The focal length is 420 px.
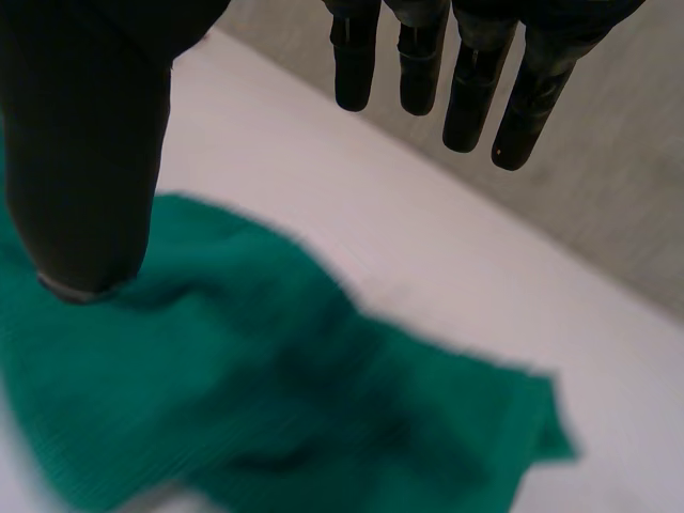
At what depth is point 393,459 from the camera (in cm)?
23.5

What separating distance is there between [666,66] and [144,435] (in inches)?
25.56

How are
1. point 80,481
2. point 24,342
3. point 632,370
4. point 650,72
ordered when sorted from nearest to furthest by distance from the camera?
1. point 80,481
2. point 24,342
3. point 632,370
4. point 650,72

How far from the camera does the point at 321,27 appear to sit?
74.7cm

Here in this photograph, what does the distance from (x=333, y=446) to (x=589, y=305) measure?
41.1 cm

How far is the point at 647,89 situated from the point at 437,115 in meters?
0.275

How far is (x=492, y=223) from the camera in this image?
589mm

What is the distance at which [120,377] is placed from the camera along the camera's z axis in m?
0.219

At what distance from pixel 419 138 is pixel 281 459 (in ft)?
1.955

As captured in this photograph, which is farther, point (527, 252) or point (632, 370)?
point (527, 252)

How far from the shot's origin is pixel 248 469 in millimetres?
209

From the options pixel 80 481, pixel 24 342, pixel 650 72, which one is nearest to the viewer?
pixel 80 481

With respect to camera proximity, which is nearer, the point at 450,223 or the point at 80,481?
the point at 80,481

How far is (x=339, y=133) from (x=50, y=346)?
50.6 cm

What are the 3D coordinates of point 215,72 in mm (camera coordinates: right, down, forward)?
(-192, -283, 655)

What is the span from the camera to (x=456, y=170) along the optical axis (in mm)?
684

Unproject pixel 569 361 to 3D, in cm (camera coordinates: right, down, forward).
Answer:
(21.6, 10.2, 39.1)

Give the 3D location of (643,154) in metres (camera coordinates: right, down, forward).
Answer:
(0.393, -0.127, 0.536)

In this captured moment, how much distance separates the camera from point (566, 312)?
0.465 meters

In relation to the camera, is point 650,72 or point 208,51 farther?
point 208,51

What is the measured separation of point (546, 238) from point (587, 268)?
0.069 m

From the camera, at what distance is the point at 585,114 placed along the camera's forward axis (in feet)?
1.836

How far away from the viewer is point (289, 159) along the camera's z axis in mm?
501
